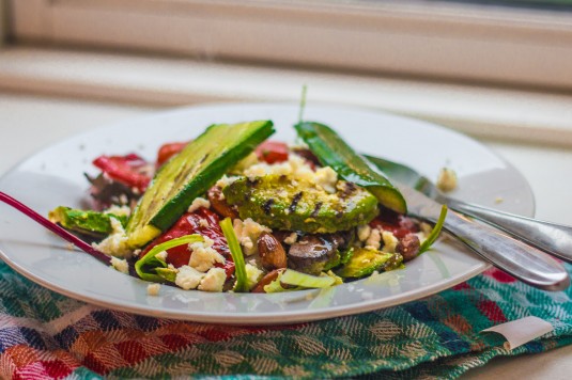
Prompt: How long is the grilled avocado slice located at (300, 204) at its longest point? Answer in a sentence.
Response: It comes to about 7.5 cm.

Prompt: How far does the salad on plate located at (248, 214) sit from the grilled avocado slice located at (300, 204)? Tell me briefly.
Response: approx 2.7 cm

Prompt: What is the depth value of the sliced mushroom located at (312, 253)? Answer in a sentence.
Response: Its depth is about 59.9 cm.

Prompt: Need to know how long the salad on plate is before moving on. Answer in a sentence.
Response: I'd put the salad on plate at 19.7 cm.

